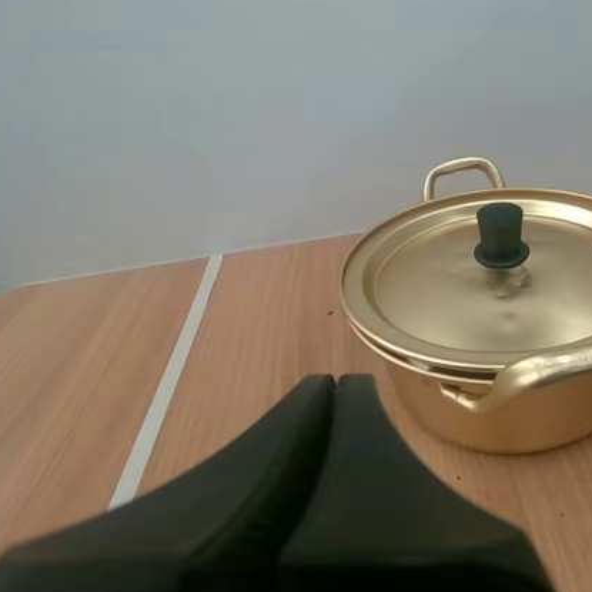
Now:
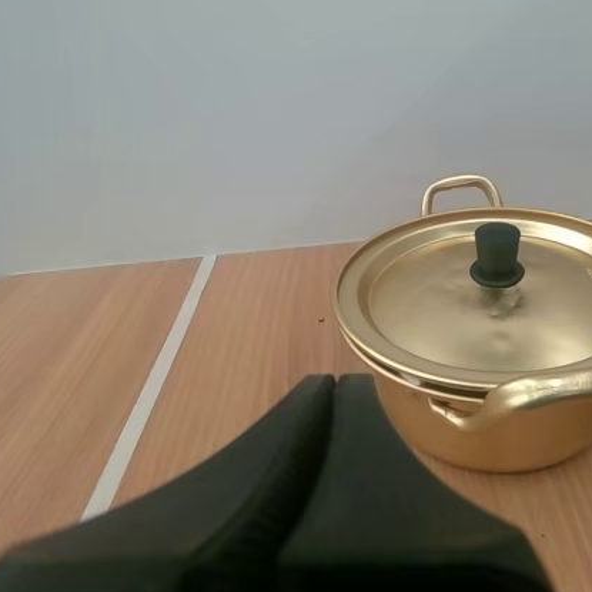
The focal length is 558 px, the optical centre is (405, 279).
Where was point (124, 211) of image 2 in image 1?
[129, 216]
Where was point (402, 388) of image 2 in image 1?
[412, 374]
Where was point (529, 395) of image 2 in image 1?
[538, 373]
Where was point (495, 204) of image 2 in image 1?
[498, 185]
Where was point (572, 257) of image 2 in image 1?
[578, 233]
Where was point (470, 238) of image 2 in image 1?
[472, 221]
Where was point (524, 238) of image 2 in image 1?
[527, 218]
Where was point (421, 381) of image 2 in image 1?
[430, 366]
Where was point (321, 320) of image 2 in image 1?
[330, 312]
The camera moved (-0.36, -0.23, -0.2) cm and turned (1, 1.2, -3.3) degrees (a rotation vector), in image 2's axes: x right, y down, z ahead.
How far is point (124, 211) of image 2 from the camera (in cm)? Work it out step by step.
In image 1: (129, 216)
Lens distortion: small
With the camera's turn undone = (129, 216) rotated by (-1, -1.2, 3.3) degrees = (119, 209)
Shift in x = 119 - 124 = -5 px, too small to triangulate
Estimated depth: about 47.1 cm
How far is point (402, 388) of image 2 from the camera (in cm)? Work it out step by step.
In image 1: (412, 374)
Lens distortion: small
With the camera's turn undone = (412, 374) rotated by (-1, -1.2, 3.3) degrees = (395, 384)
Shift in x = 395 - 402 = -7 px, too small to triangulate
Estimated depth: about 24.4 cm
